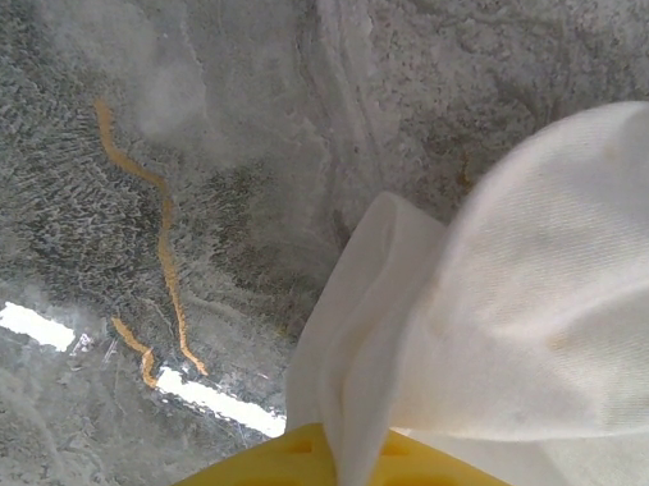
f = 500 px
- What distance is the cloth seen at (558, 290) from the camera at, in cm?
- 11.4 centimeters.
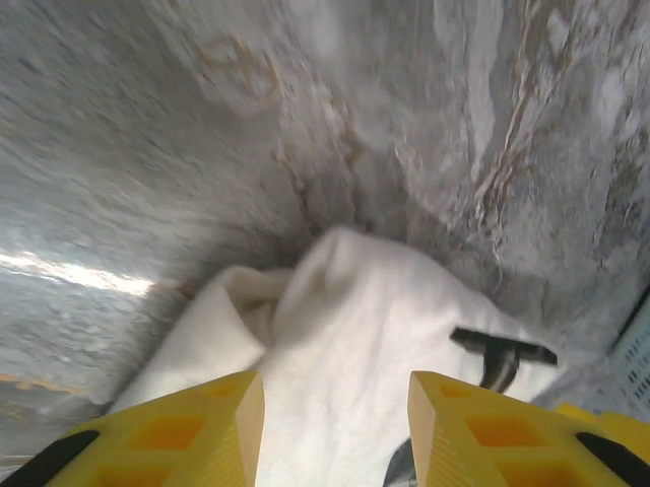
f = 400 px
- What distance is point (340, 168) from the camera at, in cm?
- 12.9 centimeters.
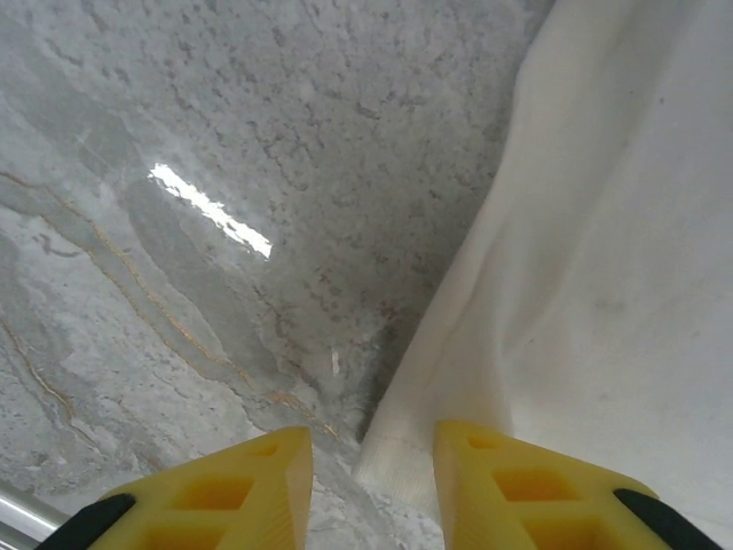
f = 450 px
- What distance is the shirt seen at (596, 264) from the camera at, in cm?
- 9.5 centimeters.
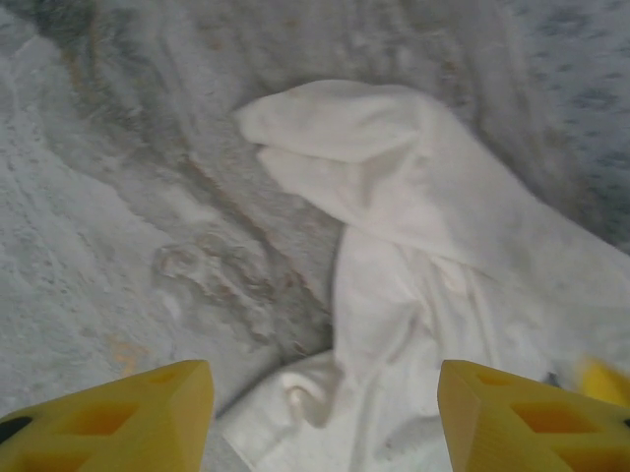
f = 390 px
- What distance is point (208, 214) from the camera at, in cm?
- 25.6 centimeters.
